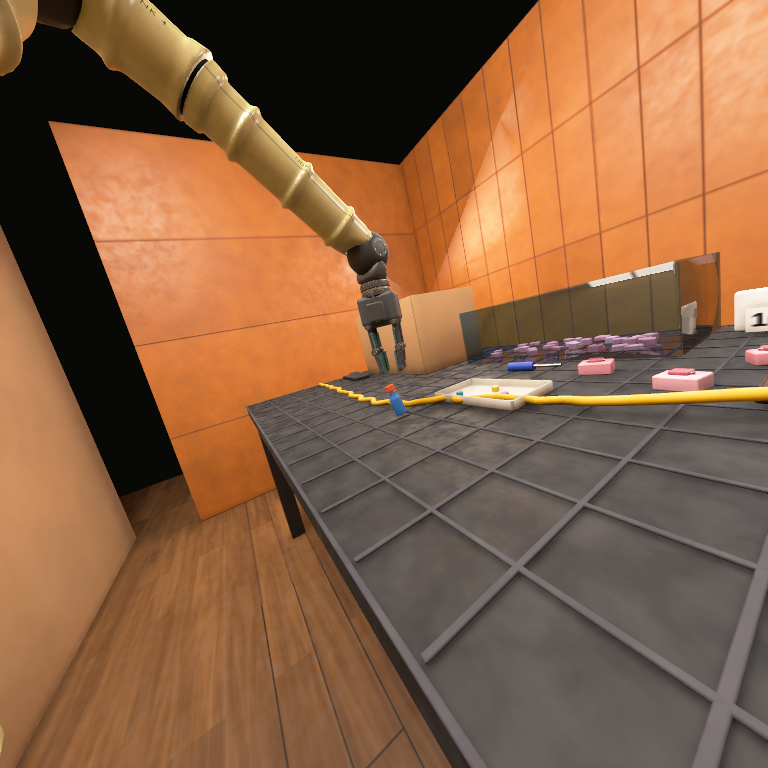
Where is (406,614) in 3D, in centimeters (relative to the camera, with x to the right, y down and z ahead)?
(1.6, 16.4, 19.6)

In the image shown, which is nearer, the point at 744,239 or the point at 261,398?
the point at 744,239

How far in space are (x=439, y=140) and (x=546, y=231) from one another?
1.175 meters

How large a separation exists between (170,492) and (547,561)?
3.166 m

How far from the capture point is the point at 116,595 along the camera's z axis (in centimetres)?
134.6

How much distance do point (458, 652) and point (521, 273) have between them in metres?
2.114

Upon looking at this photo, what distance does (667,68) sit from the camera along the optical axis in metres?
1.127

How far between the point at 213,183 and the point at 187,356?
1.152 m

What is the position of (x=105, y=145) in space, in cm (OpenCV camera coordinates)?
(-156.8, -134.3, 154.6)

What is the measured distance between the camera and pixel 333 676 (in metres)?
0.811

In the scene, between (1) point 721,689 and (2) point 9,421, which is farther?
(2) point 9,421

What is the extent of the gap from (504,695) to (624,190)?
1.959m

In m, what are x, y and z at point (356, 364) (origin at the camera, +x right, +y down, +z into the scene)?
(-0.238, -0.168, 2.372)

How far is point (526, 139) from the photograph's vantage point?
63.58 inches

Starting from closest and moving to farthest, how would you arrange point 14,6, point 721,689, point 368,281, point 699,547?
1. point 721,689
2. point 699,547
3. point 14,6
4. point 368,281

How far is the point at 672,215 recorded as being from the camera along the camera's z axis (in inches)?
48.24

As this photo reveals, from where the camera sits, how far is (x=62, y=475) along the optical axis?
1.333m

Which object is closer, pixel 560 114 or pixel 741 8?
pixel 741 8

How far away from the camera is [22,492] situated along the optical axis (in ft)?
3.547

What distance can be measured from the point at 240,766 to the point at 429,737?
0.470 meters

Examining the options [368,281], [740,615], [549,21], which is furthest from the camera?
[549,21]

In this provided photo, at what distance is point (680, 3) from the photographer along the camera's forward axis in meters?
1.059

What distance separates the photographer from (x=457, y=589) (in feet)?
0.674
